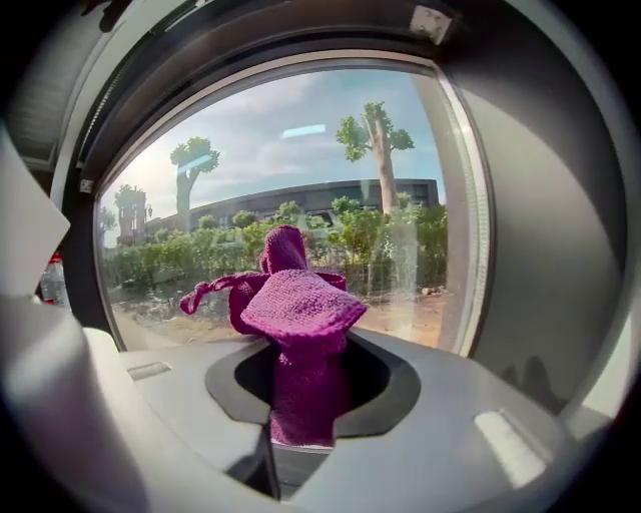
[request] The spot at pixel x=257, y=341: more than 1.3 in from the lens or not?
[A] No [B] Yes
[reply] [B]
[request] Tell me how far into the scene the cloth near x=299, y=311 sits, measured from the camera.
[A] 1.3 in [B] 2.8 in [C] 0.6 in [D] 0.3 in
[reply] [B]
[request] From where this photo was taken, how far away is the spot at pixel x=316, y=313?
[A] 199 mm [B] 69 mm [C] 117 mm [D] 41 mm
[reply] [B]
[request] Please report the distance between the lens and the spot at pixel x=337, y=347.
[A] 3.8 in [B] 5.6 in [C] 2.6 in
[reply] [C]
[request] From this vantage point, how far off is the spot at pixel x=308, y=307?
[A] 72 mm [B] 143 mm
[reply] [A]
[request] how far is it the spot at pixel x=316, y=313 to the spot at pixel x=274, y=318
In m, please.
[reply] 0.021 m.
